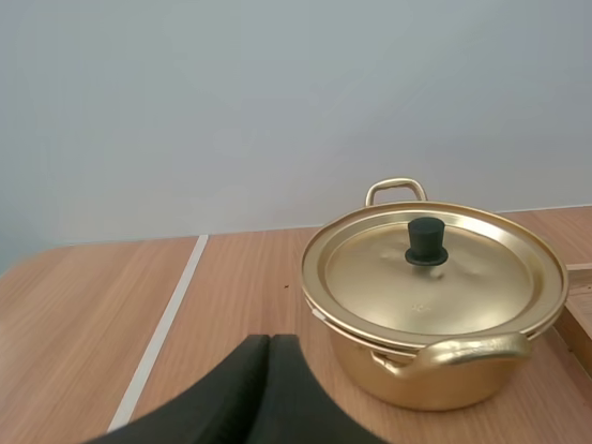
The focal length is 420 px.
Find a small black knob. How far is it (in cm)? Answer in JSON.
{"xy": [426, 241], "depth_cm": 26.3}
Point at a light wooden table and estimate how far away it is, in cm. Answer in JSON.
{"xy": [64, 314], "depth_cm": 38.5}
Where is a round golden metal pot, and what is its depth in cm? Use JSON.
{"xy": [438, 361], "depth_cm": 19.3}
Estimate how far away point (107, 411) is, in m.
0.284
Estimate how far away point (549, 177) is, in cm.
46.0
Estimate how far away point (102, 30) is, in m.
0.379
